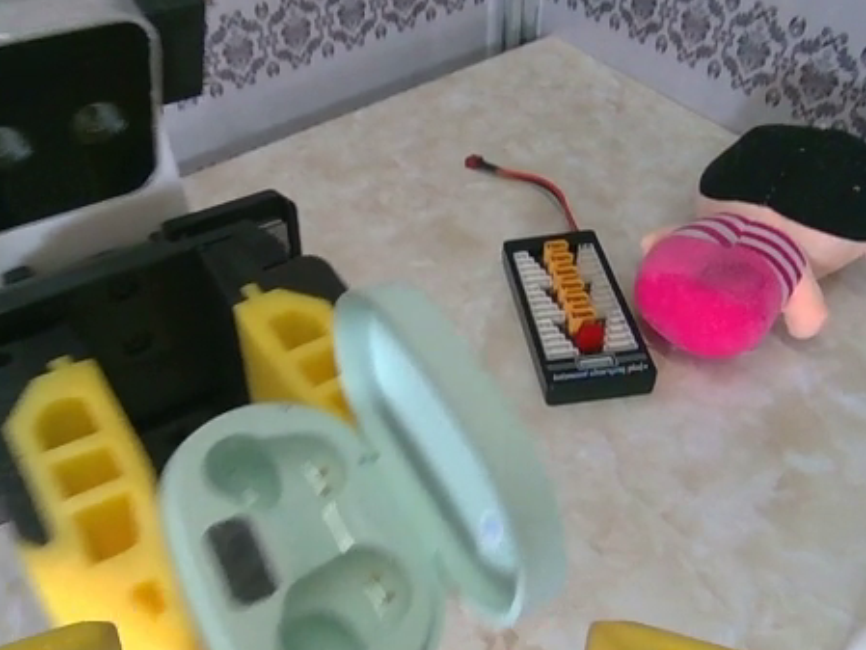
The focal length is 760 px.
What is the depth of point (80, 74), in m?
0.134
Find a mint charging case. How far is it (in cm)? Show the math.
Position in the image: (324, 535)
Opposite edges: (263, 403), (437, 644)
Size in pixels = sqrt((437 - 263)**2 + (644 - 403)**2) = 297 px
Physical size ~ 5.3 cm
Distance = focal length * physical size / size in pixels = 760 * 5.3 / 297 = 13.6 cm
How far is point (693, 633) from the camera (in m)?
0.370
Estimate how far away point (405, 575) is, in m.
0.124
